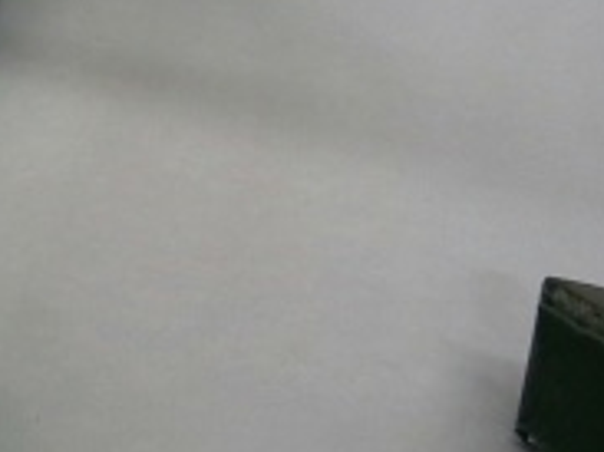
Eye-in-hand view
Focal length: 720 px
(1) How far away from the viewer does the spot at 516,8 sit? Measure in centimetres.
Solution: 16.1 cm
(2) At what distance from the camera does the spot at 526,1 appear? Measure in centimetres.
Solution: 16.2 cm
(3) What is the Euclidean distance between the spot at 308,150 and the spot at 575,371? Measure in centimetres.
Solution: 6.3 cm
